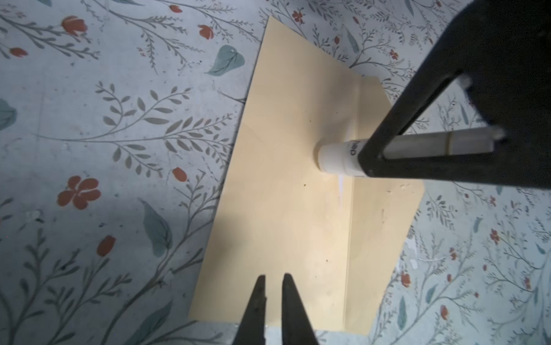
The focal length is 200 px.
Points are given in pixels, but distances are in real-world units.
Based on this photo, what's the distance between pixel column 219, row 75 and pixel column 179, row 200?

They're about 3.5 inches apart.

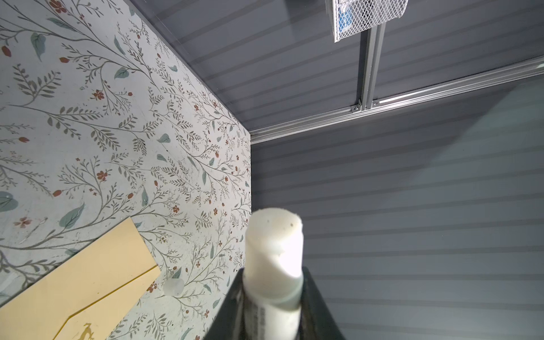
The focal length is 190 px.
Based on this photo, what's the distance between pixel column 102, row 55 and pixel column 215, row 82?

They're about 12.0 inches apart.

